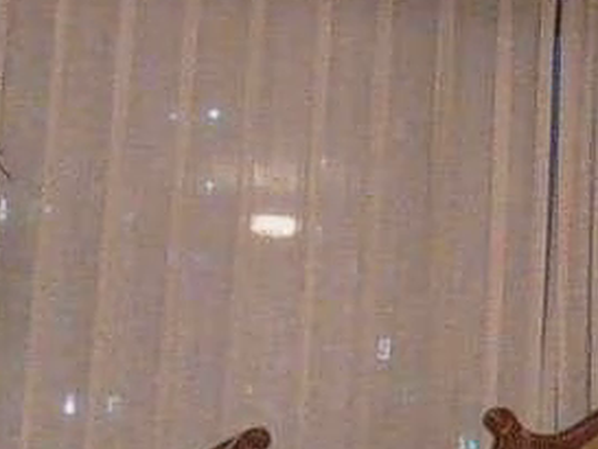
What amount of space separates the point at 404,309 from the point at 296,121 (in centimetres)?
65.0

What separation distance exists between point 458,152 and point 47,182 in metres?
1.232

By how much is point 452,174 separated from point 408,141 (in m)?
0.166

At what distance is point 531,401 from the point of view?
257.1cm

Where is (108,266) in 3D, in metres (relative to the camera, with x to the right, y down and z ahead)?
(-0.559, 0.126, 2.551)

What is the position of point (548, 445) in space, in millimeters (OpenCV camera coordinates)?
(582, 514, 1957)

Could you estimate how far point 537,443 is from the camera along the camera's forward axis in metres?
1.965

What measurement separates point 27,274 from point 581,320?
1.684 metres

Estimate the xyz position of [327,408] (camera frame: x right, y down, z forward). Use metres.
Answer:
(0.084, 0.547, 2.520)

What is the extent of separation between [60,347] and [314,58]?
1148 mm

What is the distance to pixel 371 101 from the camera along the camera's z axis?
8.822 feet

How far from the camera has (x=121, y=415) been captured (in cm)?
248.0

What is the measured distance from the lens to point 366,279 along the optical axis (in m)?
2.591

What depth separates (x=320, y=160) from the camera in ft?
8.675

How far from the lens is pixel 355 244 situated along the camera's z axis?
8.550 ft

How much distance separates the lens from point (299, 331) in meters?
2.551

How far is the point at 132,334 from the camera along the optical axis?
2522 mm

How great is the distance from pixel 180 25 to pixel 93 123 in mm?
397
